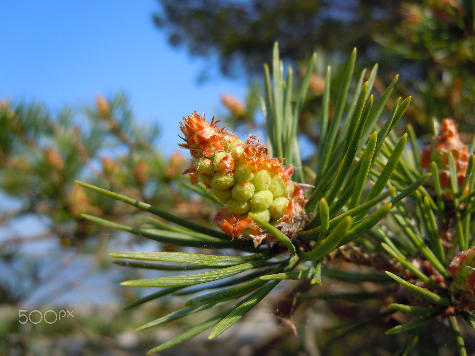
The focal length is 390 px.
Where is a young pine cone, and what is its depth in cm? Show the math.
Position in the image: (242, 181)
Endpoints: (184, 121), (296, 234)
Size in the image = √((296 - 184)² + (234 - 121)²) = 159 px
True size ≈ 2.5 cm
Distance from the camera = focal length × true size / size in the image = 390 × 2.5 / 159 = 6.1 cm
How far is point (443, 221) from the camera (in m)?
0.07
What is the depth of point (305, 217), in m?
0.07
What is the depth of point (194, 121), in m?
0.06
